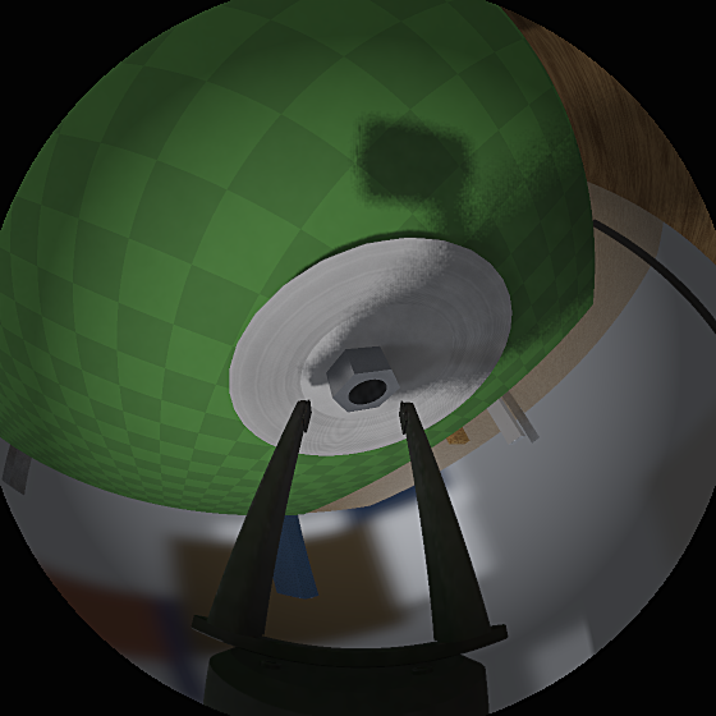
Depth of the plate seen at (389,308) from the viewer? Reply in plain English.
The plate seen at (389,308) sits 0.129 metres from the camera.
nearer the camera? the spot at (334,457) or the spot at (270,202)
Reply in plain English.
Between the spot at (334,457) and the spot at (270,202), the one closer to the camera is the spot at (270,202).
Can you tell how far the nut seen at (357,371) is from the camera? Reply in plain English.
The distance from the camera to the nut seen at (357,371) is 0.129 metres.
